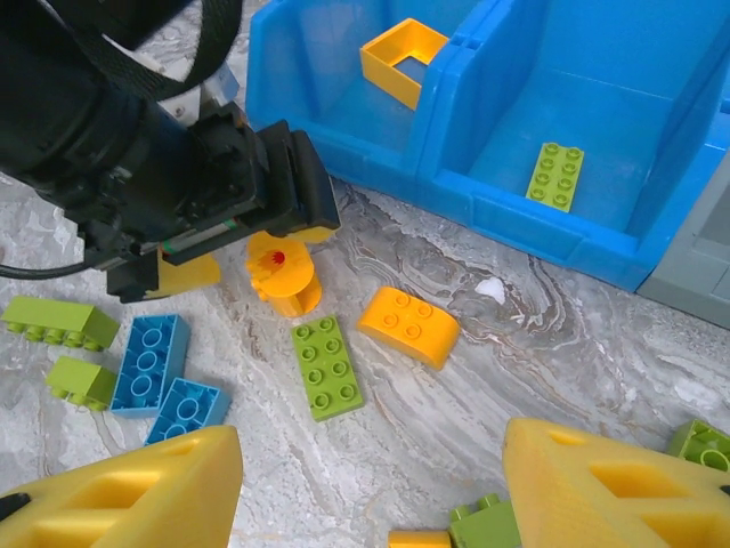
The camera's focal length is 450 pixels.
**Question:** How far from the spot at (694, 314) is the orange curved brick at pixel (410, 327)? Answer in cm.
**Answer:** about 16.7 centimeters

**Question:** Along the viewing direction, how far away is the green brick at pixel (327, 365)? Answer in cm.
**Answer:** about 28.2 centimeters

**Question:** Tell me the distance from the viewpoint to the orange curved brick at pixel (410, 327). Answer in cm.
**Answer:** about 27.8 centimeters

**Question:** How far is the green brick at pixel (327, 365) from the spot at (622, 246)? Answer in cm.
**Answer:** about 18.9 centimeters

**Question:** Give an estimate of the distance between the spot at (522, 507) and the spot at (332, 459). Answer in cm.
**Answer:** about 19.5 centimeters

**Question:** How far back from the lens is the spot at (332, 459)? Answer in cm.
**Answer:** about 26.1 centimeters

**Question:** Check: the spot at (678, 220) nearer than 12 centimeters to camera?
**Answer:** no

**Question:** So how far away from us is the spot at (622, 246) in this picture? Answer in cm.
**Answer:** about 25.6 centimeters

